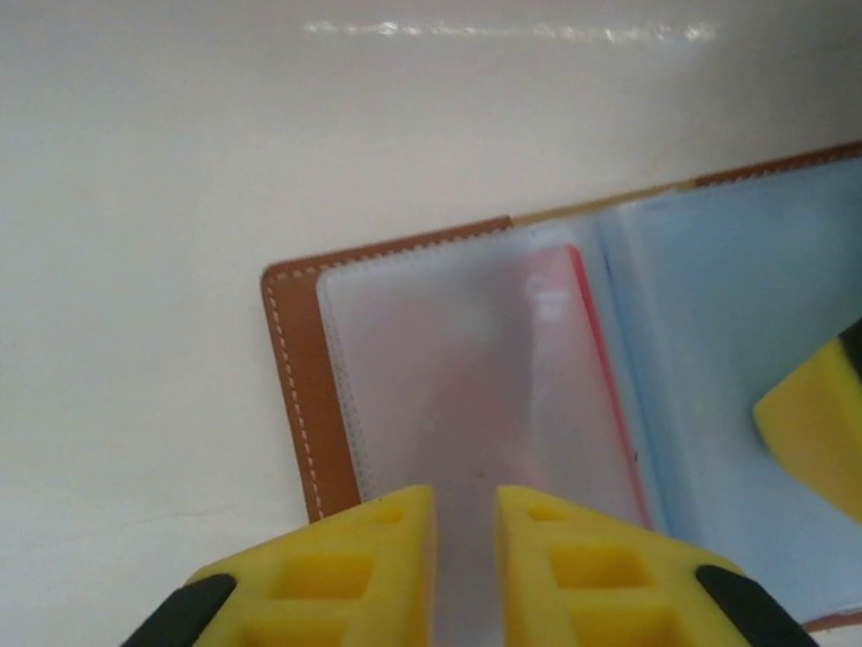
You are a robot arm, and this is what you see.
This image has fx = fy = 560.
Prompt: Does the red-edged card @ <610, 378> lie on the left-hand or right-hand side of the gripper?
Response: right

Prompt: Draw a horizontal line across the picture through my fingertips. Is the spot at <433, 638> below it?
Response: yes

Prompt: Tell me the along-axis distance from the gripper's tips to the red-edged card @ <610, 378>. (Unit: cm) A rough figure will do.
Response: about 4 centimeters

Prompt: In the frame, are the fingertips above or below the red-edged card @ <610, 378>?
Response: below

